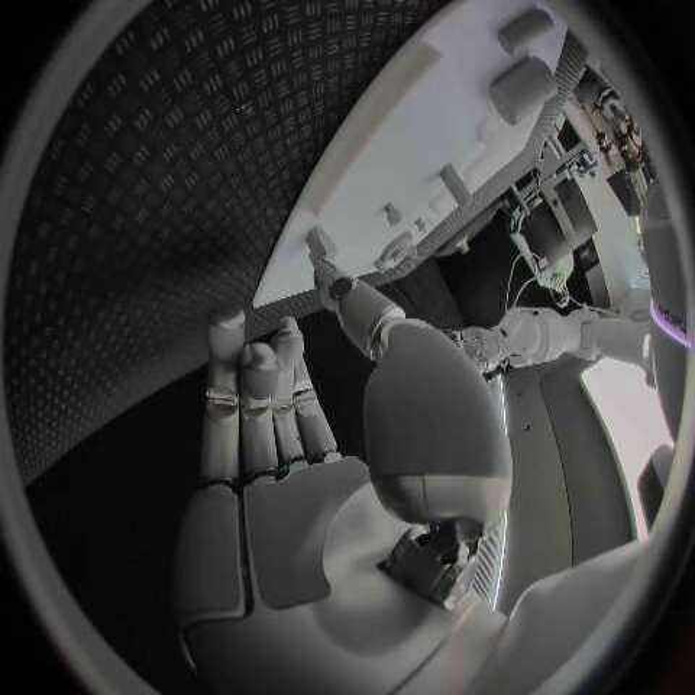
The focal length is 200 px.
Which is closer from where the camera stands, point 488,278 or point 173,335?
point 173,335

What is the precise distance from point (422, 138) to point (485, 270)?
112.09 inches

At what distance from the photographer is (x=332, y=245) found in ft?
0.48

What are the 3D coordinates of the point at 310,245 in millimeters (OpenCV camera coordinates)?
(-24, -63, 142)

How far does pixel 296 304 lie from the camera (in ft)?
0.88

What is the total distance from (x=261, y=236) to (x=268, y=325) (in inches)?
5.86

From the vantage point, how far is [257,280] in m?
0.16

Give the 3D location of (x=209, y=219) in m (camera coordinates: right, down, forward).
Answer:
(-0.071, -0.054, 0.081)

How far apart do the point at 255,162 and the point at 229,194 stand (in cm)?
1.9

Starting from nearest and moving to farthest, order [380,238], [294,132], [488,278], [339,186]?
[294,132], [339,186], [380,238], [488,278]

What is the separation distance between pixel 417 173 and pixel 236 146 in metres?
0.13

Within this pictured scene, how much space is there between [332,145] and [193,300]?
0.417 ft

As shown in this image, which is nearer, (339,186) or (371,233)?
(339,186)

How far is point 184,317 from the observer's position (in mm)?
125

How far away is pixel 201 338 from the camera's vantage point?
0.17 meters

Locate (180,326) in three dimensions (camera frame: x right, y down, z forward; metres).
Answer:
(-0.134, -0.013, 0.128)

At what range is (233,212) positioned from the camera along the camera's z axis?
0.09 metres

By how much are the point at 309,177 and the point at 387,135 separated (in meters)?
0.05

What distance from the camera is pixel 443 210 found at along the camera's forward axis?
0.28 meters

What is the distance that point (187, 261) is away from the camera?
90 millimetres

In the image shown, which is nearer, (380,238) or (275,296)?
(275,296)

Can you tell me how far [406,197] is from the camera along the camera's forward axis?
0.519 ft

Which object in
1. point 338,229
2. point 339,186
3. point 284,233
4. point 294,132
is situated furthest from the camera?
point 338,229
